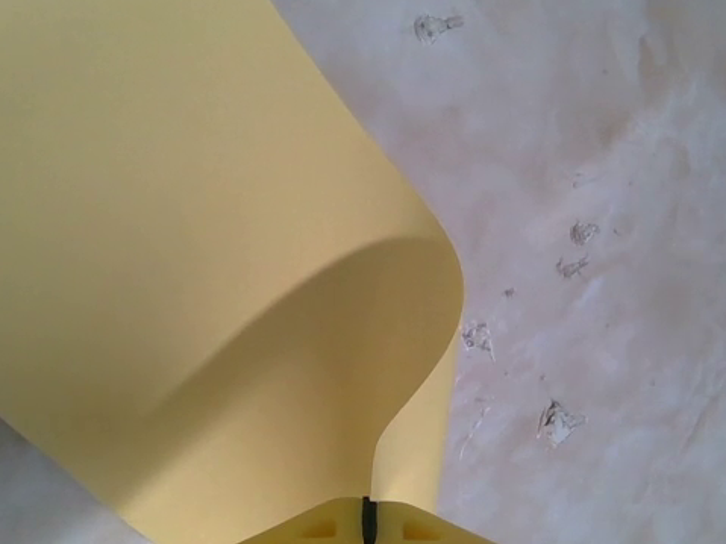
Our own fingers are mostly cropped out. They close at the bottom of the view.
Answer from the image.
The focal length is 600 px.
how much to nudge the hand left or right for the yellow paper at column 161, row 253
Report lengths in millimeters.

43 millimeters left

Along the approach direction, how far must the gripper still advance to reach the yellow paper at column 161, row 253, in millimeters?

~46 millimeters

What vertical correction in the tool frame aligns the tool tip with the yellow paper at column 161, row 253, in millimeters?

30 millimeters up

